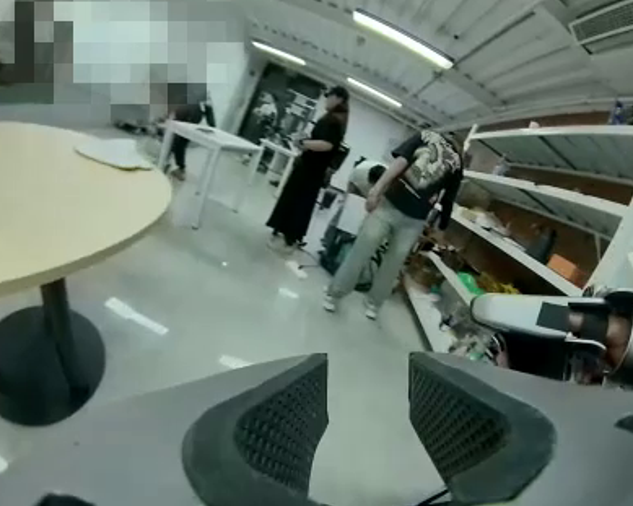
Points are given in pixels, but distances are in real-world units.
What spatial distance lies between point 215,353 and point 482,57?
3900mm

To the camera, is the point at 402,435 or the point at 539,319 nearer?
the point at 539,319

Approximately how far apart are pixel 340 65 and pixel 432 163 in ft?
15.128

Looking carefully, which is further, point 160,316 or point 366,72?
point 366,72

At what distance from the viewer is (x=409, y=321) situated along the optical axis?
2.118m

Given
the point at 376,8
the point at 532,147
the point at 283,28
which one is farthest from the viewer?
the point at 283,28

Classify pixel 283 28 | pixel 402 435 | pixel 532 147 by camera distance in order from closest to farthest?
pixel 402 435, pixel 532 147, pixel 283 28

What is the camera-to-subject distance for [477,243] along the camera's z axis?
2427 millimetres

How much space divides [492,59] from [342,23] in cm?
210.9

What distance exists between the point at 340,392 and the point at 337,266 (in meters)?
1.403

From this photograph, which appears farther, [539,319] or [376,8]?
[376,8]

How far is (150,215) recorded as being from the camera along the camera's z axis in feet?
1.843

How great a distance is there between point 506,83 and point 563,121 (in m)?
1.139

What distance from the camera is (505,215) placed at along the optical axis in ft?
6.914

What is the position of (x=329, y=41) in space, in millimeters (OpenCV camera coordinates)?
(66, -4078, 3854)

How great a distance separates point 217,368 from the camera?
112.1 cm

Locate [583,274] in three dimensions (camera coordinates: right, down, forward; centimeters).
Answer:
(140.6, 14.4, 84.8)

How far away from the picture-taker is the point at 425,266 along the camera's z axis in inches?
97.53

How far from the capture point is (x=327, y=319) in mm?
1769

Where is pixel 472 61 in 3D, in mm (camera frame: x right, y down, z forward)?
(1909, -2518, 2226)

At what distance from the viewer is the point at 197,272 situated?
5.551 feet

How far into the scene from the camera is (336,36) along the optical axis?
3522mm

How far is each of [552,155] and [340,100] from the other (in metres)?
1.910
